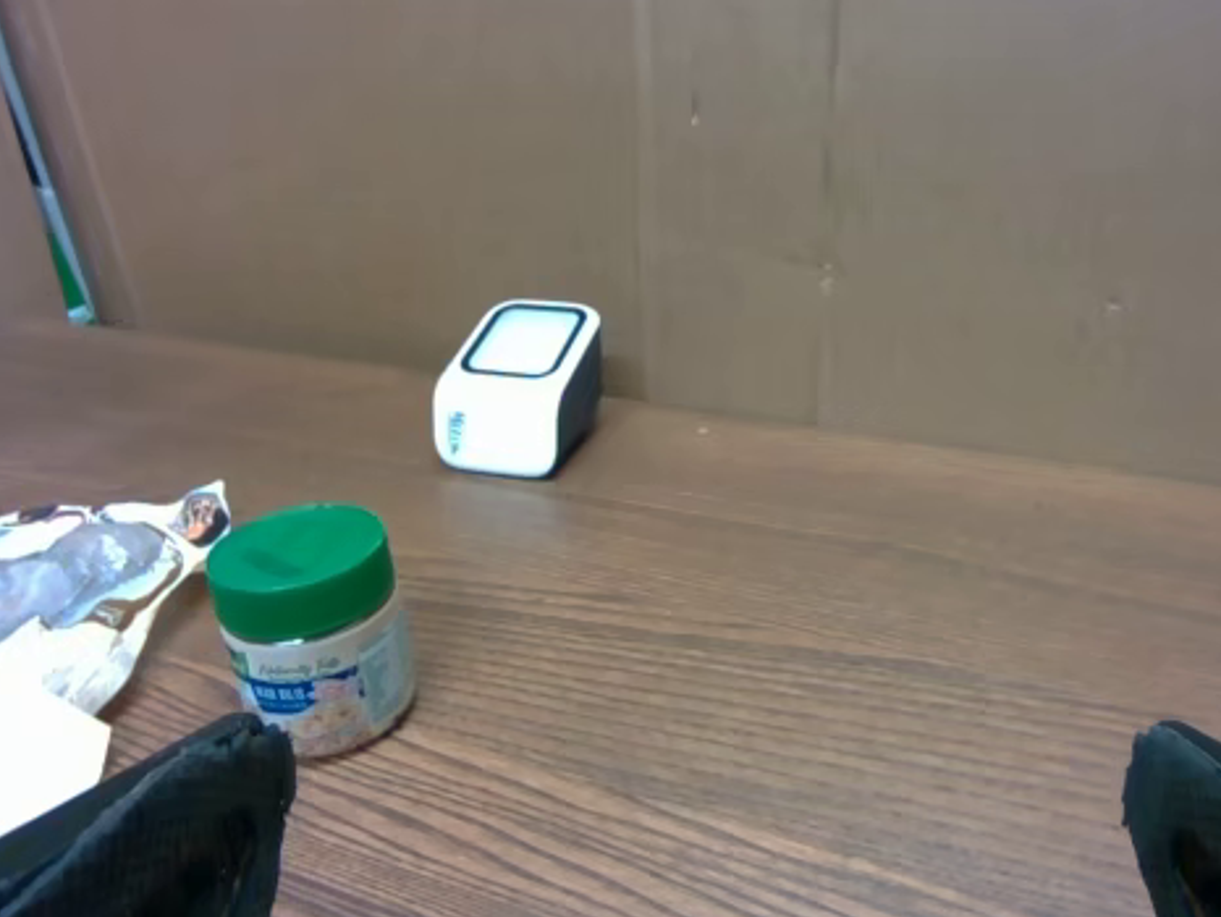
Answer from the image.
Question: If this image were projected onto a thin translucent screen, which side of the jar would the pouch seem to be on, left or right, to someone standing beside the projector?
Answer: left

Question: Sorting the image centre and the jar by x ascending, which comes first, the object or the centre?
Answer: the object

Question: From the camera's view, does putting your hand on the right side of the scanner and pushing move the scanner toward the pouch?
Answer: yes

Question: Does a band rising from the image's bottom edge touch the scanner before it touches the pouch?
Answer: no

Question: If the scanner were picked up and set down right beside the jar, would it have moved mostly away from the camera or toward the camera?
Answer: toward the camera

